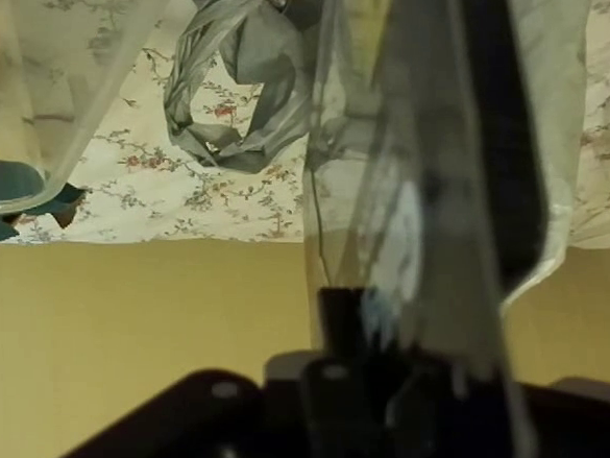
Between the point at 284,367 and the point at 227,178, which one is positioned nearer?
the point at 284,367

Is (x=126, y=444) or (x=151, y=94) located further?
(x=151, y=94)

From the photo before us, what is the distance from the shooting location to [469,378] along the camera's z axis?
0.102 m

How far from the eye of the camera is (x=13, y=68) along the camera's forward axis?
27.04 inches

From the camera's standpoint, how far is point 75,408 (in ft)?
3.701

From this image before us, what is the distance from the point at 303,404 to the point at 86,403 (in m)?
1.100

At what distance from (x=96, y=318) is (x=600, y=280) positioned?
911mm

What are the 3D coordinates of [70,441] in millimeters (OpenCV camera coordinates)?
(-351, 319, 1106)

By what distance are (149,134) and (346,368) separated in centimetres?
77.9

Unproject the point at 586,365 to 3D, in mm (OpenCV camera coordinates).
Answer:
(491, 243, 1422)

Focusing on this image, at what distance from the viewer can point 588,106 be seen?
1073mm

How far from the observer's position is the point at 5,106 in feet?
2.255

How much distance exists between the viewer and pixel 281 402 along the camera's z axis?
125 mm

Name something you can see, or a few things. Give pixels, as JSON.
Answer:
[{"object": "black pack", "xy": [423, 104]}]

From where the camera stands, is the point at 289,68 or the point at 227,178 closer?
the point at 289,68

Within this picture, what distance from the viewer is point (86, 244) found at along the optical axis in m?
1.207

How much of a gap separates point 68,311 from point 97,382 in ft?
0.400

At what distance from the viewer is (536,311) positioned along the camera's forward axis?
4.771 ft
